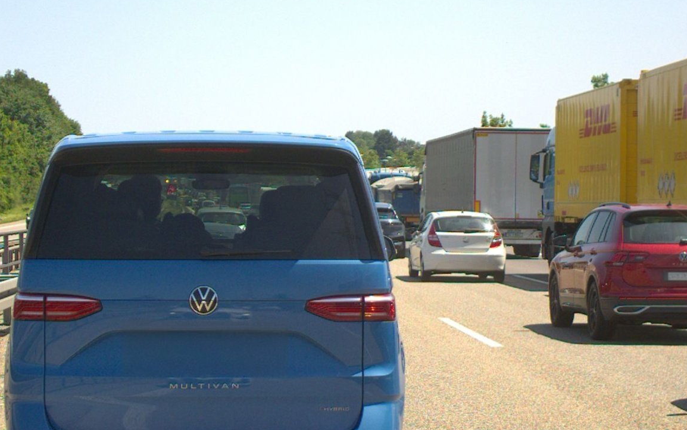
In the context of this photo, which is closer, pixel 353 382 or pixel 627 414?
pixel 353 382

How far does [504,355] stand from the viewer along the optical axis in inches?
838

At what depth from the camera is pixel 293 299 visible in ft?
30.2

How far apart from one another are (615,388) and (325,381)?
28.6ft

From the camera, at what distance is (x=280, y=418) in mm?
9191

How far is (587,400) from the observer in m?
16.3

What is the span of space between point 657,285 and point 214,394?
15.0 m

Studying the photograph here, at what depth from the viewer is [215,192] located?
30.3 ft

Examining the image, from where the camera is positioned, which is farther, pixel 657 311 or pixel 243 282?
pixel 657 311

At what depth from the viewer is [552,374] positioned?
18.9 meters

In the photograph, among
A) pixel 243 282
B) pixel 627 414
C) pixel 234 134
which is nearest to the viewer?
pixel 243 282

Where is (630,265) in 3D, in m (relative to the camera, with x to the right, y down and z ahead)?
(3.31, 0.58, 23.76)

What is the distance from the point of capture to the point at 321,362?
923 centimetres

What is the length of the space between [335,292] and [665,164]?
2802cm

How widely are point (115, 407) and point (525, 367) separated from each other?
35.3ft

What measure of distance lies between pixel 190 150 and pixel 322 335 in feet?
3.34

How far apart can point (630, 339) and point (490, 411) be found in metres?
9.35

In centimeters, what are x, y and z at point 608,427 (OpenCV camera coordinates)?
(184, 147, 1428)

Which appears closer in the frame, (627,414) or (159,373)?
(159,373)

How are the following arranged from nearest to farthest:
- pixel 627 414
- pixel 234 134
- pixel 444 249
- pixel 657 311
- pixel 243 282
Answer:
pixel 243 282 → pixel 234 134 → pixel 627 414 → pixel 657 311 → pixel 444 249

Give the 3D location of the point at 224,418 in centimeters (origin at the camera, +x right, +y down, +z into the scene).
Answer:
(-53, 91, 917)

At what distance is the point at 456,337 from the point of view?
2407 cm

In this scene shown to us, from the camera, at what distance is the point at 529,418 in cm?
1475
